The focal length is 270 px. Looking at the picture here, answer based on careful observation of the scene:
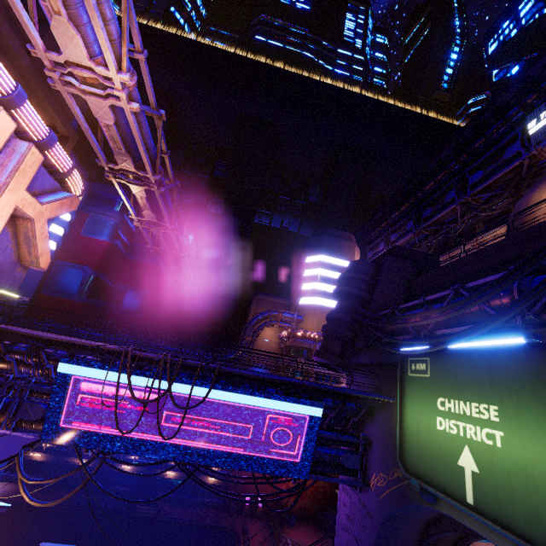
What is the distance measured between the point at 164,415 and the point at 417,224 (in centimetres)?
4232

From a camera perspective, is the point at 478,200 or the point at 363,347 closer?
the point at 363,347

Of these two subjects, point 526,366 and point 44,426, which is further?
point 44,426

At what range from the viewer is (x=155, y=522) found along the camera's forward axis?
1100 inches

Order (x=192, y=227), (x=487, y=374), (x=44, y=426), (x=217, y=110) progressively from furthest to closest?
(x=217, y=110) > (x=192, y=227) > (x=44, y=426) > (x=487, y=374)

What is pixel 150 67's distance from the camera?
58.8 m

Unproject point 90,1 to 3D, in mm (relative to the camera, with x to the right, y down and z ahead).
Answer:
(-4571, -6819, 6852)

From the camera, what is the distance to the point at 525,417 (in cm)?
830

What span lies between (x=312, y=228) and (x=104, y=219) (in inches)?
1969

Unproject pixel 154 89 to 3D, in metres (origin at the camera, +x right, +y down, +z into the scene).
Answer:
(-26.85, -41.77, 62.03)

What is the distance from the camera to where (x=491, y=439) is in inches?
358

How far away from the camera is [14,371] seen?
49.9ft

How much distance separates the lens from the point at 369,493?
15609 millimetres

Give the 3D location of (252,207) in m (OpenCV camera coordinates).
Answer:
(-5.35, -16.72, 69.94)

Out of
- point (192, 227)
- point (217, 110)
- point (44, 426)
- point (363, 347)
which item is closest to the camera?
point (44, 426)

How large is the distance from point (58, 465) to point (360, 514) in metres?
34.4

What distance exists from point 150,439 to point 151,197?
13.5 metres

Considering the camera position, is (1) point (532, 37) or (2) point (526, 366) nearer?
(2) point (526, 366)

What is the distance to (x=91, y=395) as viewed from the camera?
14.0 m

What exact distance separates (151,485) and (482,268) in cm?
4001

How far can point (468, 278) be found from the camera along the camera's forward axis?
15281 millimetres

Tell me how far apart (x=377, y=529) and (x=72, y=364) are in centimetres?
1799

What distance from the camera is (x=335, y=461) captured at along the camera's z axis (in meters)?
16.0
